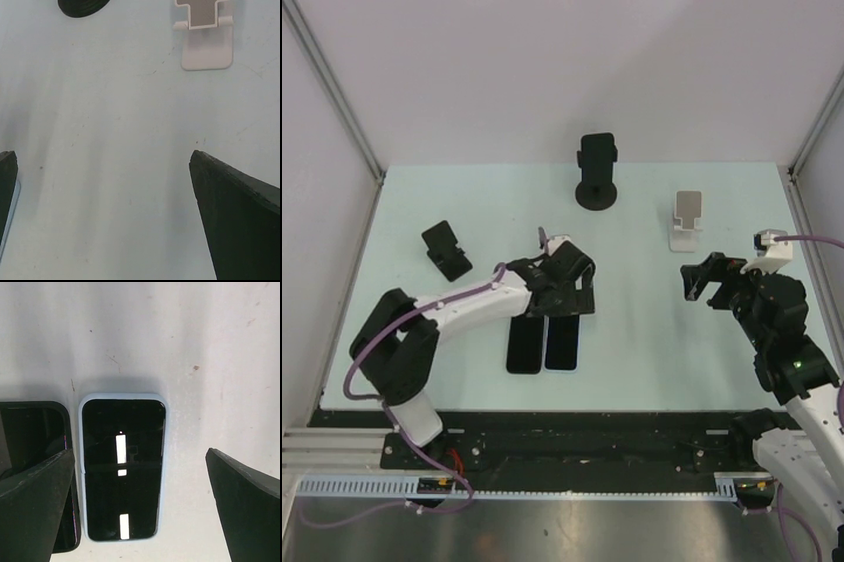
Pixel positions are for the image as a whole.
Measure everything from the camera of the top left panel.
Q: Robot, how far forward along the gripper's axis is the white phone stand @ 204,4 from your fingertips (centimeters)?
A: roughly 25.2 cm
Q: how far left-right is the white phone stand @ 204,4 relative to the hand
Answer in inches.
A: right: 4.7 in
